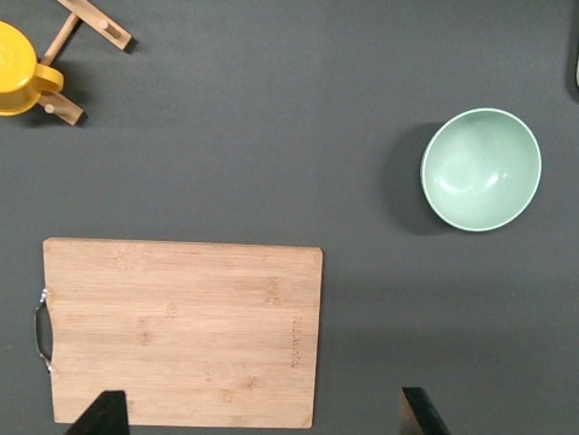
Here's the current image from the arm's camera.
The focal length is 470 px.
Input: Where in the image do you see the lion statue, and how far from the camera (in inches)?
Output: No lion statue in view, so I can't say.
Input: Tell me the distance from the viewpoint to the spot at pixel (356, 121). [inches]
Output: 22.0 inches
Input: Locate the board and estimate the distance from the camera (inches).
Output: (184, 331), 22.6 inches
Input: Estimate the distance that separates the spot at pixel (102, 9) and the spot at pixel (19, 46). [inches]
Output: 4.7 inches
